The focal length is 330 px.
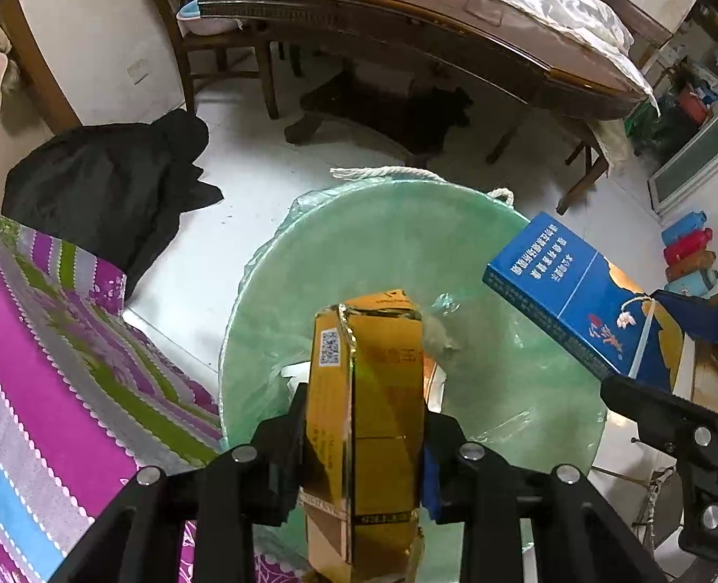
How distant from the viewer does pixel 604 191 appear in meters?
1.271

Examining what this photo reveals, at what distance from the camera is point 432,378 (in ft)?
0.961

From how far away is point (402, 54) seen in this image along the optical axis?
1.269ft

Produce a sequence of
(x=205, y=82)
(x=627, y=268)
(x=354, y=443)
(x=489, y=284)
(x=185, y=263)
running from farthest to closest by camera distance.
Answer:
1. (x=205, y=82)
2. (x=627, y=268)
3. (x=185, y=263)
4. (x=489, y=284)
5. (x=354, y=443)

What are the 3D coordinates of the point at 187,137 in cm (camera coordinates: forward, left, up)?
(109.3, 69.9, 64.6)

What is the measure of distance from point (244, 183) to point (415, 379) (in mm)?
1154

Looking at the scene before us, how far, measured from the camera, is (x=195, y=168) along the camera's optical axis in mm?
1065

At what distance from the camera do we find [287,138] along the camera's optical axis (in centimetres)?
113.3

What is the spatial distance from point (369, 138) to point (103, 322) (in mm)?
1117

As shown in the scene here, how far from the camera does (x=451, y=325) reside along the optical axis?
1.059 feet

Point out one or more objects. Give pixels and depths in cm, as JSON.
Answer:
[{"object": "crumpled gold carton", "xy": [366, 431], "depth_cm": 7.8}]

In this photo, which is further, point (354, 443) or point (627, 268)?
point (627, 268)

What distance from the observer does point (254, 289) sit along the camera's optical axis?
0.564ft

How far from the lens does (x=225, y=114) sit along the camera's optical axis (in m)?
1.203

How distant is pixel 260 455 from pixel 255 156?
48.95 inches

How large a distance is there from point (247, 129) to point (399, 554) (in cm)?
141.3

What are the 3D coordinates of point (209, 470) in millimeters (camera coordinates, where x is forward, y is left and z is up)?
(66, 38, -44)

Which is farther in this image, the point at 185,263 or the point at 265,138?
the point at 265,138
